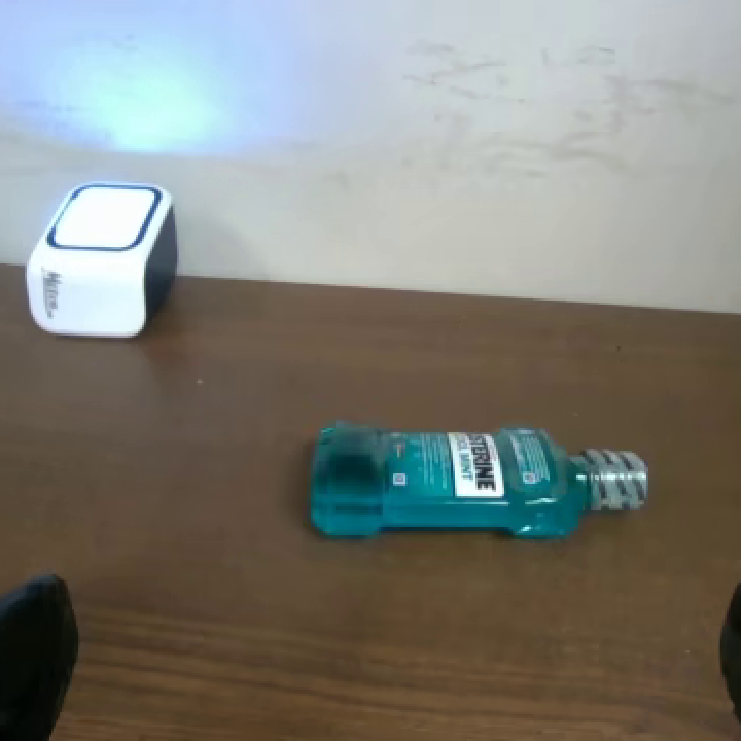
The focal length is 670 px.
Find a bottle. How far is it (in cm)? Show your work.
Location: (394, 480)
Edges: (313, 479), (647, 479)
Span in the image = 647 - 313 = 334 px
Physical span ~ 17.4 cm
Distance from the camera = focal length * physical span / span in the image = 670 * 17.4 / 334 = 34.9 cm
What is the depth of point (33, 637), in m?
0.084
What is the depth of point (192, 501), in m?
0.363
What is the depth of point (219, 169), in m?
0.589
